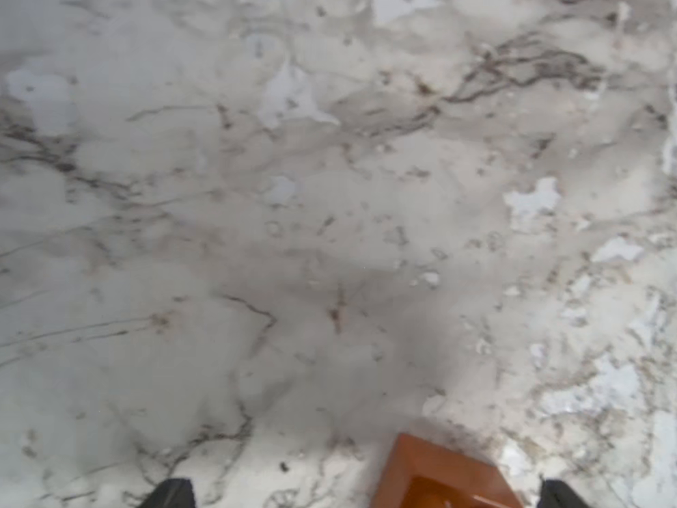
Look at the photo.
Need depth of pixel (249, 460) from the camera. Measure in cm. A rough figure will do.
13 centimetres.
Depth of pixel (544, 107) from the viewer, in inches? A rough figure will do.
5 inches.
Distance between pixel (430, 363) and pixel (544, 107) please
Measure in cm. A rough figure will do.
7 centimetres.
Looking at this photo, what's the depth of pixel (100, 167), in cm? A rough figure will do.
12 centimetres.
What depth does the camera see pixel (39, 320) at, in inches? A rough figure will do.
5 inches.
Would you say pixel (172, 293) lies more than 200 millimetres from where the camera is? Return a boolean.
False
